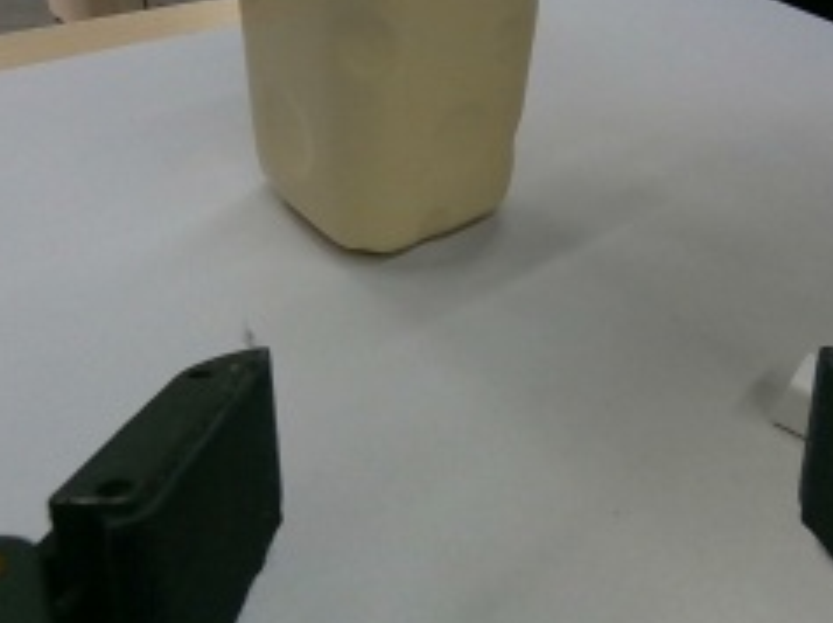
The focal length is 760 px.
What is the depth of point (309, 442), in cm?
22.1
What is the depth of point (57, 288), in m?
0.26
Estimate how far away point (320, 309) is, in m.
0.27
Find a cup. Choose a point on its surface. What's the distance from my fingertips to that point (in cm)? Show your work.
Where the fingertips would meet: at (544, 390), depth ≈ 11.4 cm
Cup: at (390, 29), depth ≈ 22.1 cm
Forward = object depth - fingertip depth = 22.1 - 11.4 = 10.7 cm
Right of the fingertips ≈ -3.6 cm
Down from the fingertips ≈ -9.8 cm
Total distance = sqrt(forward^2 + right^2 + down^2) = sqrt(10.7^2 + (-3.6)^2 + (-9.8)^2) = 14.9 cm
